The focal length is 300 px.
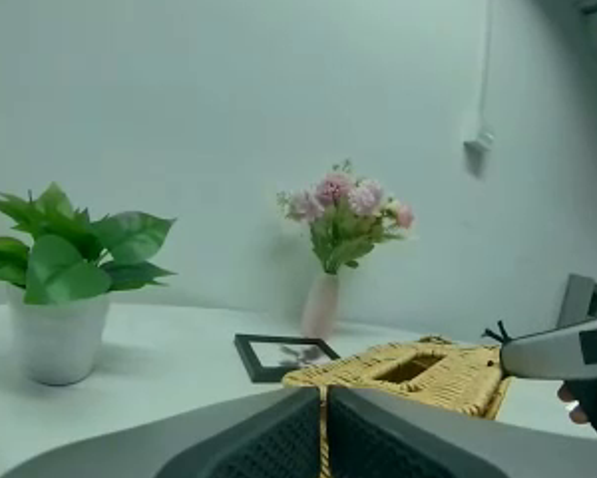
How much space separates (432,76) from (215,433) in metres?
0.918

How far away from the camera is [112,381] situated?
28.2 cm

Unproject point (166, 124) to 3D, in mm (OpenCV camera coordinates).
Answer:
(-248, -213, 525)

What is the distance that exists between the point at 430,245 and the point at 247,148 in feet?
1.823

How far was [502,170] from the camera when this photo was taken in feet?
2.914

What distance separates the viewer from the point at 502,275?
95.9cm

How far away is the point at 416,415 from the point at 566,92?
5.697 feet

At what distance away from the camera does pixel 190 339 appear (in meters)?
0.431

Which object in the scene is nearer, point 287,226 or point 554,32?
point 287,226

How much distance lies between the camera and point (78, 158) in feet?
1.560

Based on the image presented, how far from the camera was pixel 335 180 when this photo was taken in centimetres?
47.6

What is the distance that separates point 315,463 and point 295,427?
24mm

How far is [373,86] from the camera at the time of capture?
2.194ft

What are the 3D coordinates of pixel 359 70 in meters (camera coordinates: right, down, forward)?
(0.139, -0.400, 0.650)

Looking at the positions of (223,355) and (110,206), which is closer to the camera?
(223,355)

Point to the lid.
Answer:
(373,369)

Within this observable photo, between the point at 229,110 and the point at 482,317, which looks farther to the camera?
the point at 482,317

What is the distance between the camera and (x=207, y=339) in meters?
0.446
